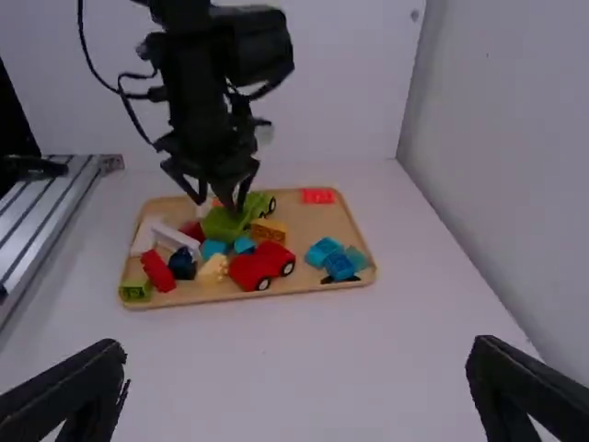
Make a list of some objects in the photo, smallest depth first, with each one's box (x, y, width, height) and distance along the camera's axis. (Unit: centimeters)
green toy block: [119, 280, 33, 22], 48.9 cm
red toy block: [141, 249, 36, 44], 50.4 cm
yellow toy block: [196, 253, 32, 31], 51.0 cm
red toy car: [228, 241, 68, 50], 51.3 cm
blue toy block: [167, 247, 29, 33], 51.4 cm
blue toy block: [325, 251, 30, 31], 53.7 cm
blue toy block: [234, 237, 23, 17], 55.0 cm
blue toy block: [201, 239, 28, 23], 55.2 cm
white toy block: [151, 222, 51, 37], 55.3 cm
blue toy block: [305, 237, 38, 32], 55.7 cm
blue toy block: [345, 246, 25, 27], 55.8 cm
white toy block: [130, 215, 33, 42], 57.8 cm
yellow toy block: [251, 218, 36, 28], 58.7 cm
red toy block: [179, 221, 27, 22], 58.9 cm
wooden tray: [121, 189, 255, 120], 65.2 cm
red toy block: [302, 189, 33, 15], 71.1 cm

